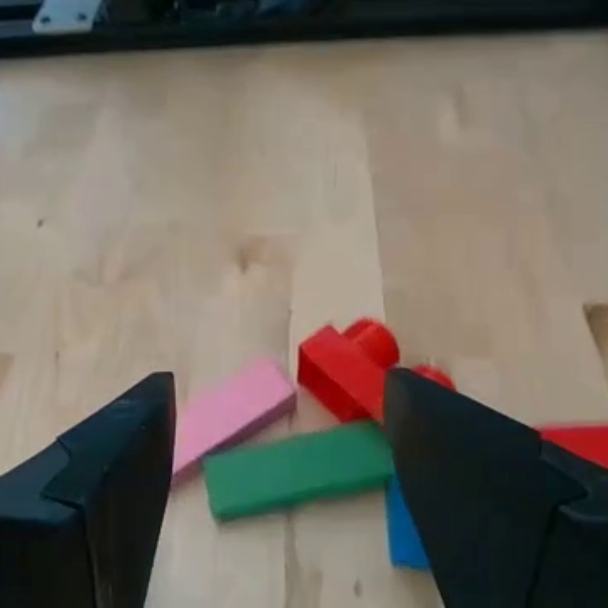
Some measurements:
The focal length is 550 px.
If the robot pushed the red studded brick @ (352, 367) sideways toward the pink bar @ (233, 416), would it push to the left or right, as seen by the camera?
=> Left.
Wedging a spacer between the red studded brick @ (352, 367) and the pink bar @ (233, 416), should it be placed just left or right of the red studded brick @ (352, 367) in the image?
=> Left.
